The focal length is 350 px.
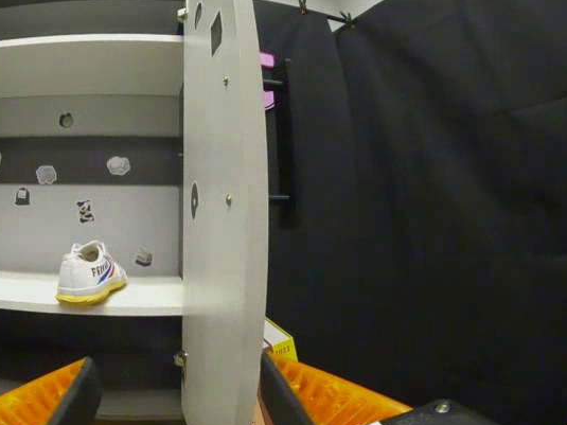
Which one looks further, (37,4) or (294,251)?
(294,251)

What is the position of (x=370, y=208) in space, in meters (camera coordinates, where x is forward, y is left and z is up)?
(1.063, -0.281, 0.013)

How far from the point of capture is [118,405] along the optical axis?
1.308 feet

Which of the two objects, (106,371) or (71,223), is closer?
(106,371)

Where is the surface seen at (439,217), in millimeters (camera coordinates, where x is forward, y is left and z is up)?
(881, -443, -20)

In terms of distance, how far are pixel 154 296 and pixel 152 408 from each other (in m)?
0.211

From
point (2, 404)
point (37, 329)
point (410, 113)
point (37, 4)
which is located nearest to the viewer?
point (2, 404)

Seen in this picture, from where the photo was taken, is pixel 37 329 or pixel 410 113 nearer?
pixel 37 329

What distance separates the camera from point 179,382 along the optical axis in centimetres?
51.5

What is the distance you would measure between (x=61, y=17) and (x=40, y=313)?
2.466ft

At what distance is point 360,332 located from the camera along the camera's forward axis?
3.367 feet

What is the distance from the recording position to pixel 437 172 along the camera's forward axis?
88.9 cm

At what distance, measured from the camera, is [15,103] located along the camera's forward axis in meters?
0.562

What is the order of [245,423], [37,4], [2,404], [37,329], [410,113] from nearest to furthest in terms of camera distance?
[2,404] → [245,423] → [37,4] → [37,329] → [410,113]

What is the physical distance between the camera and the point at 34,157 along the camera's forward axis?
58.8 cm

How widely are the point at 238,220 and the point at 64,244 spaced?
598mm

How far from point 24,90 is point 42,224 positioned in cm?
35.4

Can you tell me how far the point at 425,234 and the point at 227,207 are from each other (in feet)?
2.658

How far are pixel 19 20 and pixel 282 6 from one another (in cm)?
94.8

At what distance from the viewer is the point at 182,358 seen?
41.1cm

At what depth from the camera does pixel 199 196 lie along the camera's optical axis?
343mm

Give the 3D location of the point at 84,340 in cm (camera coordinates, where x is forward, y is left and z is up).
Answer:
(59.4, 40.8, -32.9)

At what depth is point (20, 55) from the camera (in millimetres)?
390
